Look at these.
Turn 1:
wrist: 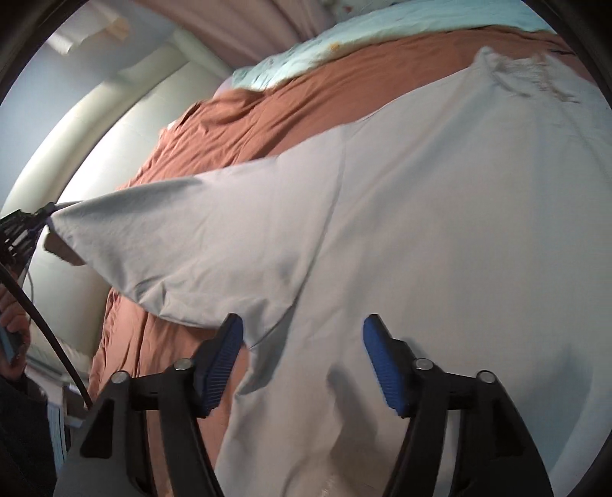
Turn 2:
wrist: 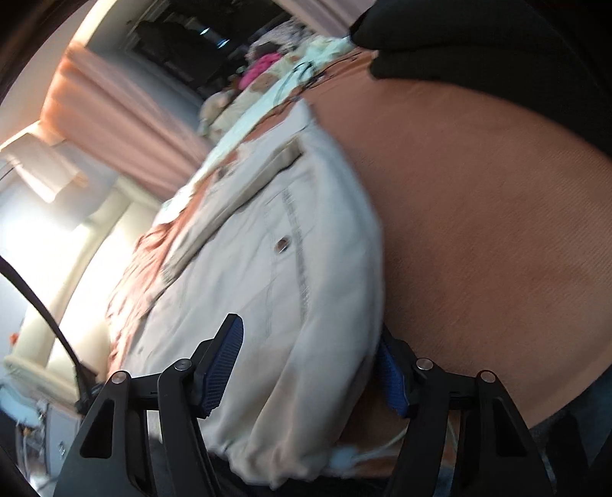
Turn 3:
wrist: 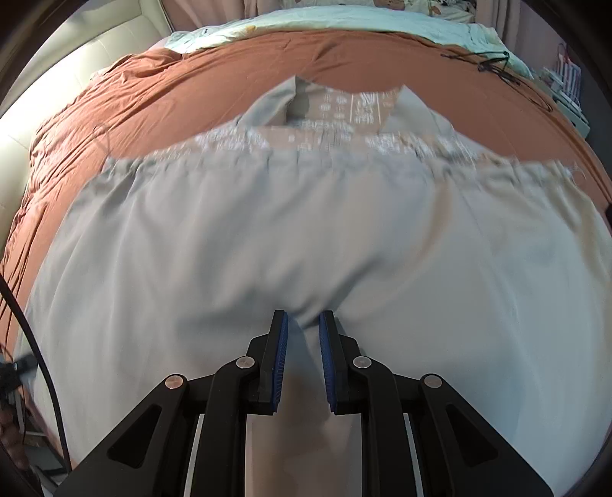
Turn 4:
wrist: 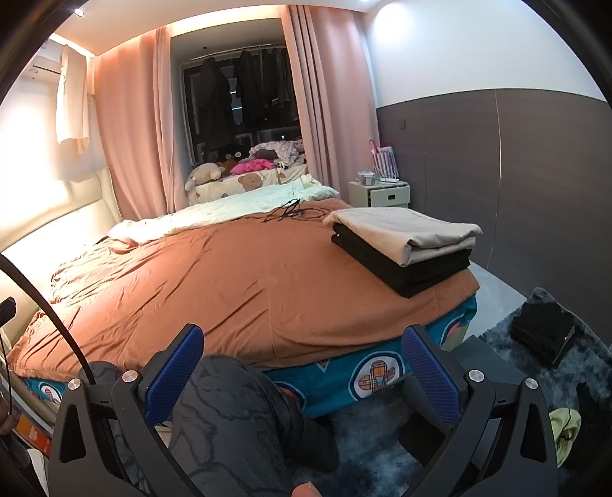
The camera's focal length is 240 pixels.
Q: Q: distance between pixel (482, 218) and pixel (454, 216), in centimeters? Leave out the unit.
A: 23.8
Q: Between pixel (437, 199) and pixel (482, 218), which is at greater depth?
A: pixel (437, 199)
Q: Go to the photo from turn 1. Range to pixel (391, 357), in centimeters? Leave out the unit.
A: 7.6
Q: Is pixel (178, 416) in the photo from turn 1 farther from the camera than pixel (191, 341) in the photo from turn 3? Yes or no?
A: No
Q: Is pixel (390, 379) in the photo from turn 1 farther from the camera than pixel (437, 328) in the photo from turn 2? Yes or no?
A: No
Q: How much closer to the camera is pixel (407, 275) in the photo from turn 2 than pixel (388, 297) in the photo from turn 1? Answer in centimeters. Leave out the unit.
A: 2.9
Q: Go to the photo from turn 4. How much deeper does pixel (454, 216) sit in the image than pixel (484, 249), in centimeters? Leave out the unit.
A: 18.6
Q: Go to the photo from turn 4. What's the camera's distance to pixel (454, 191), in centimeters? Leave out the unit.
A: 122.1
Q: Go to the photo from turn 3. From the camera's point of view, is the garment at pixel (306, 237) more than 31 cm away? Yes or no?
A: No
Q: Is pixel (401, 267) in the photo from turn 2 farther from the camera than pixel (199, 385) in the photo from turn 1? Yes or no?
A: Yes
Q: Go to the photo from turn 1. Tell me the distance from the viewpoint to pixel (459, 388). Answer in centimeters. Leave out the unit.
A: 5.6
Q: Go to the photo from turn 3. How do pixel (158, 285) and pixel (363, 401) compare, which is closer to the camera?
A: pixel (363, 401)
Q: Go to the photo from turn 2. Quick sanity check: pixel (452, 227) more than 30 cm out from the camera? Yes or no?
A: No
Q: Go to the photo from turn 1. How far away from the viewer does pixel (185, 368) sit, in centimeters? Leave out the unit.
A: 6.7
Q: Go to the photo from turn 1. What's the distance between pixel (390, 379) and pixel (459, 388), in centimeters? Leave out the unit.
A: 2.5
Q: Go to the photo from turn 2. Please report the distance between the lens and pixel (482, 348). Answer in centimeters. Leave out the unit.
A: 8.0
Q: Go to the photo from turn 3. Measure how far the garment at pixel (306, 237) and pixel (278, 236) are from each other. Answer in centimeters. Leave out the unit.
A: 1.7
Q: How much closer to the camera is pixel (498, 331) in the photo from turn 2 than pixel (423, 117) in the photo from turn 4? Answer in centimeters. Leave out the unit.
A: 118.5
